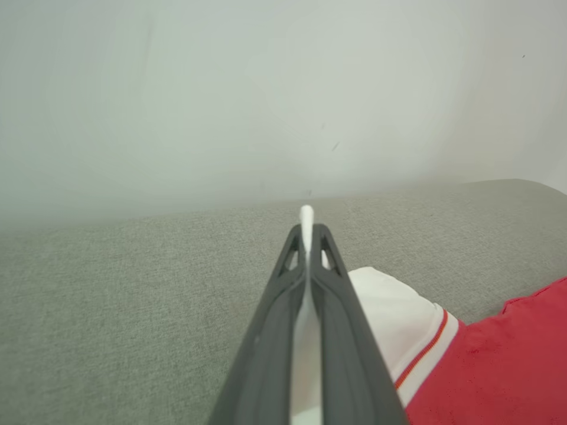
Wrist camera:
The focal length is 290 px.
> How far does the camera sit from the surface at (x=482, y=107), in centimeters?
51.3 cm
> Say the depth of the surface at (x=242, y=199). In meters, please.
0.445 m
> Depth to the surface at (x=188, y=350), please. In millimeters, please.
160 mm
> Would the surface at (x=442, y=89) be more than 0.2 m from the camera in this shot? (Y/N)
Y
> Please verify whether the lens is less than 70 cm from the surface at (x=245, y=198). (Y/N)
Y
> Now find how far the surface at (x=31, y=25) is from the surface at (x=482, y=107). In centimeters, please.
65.2 cm
